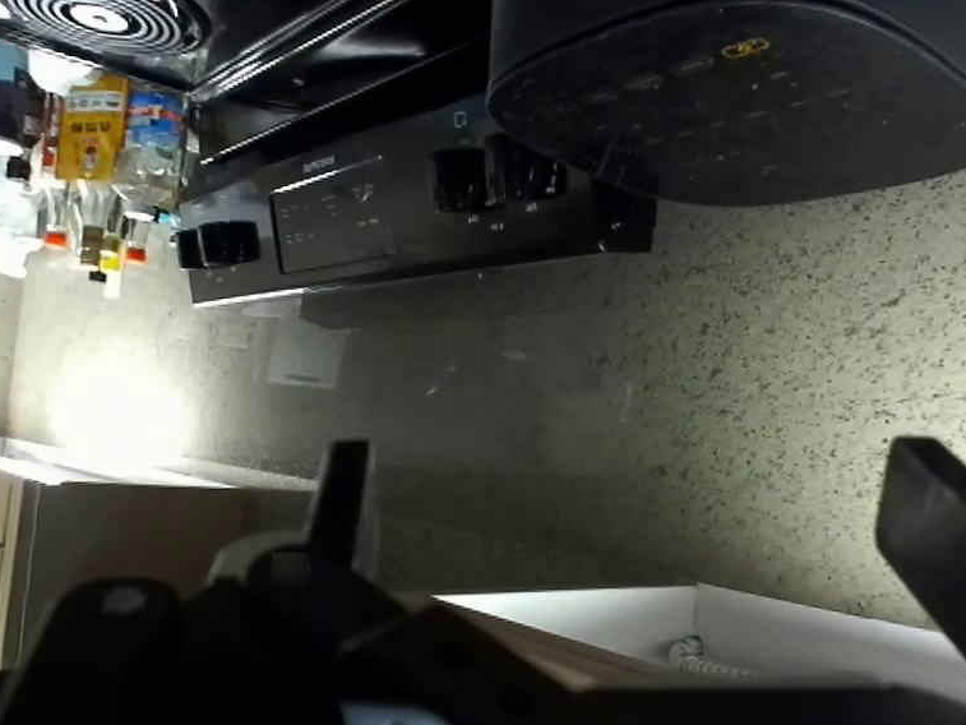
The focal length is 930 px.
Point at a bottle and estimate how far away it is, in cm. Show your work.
Pixel: (151, 155)
Edges: (143, 216), (156, 89)
Size in pixels = sqrt((156 - 143)^2 + (216 - 89)^2) = 128 px
True size ≈ 16.8 cm
Distance = focal length * true size / size in pixels = 930 * 16.8 / 128 = 122.1 cm
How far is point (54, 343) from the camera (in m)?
2.167
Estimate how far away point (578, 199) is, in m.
0.700
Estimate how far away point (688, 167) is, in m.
0.633
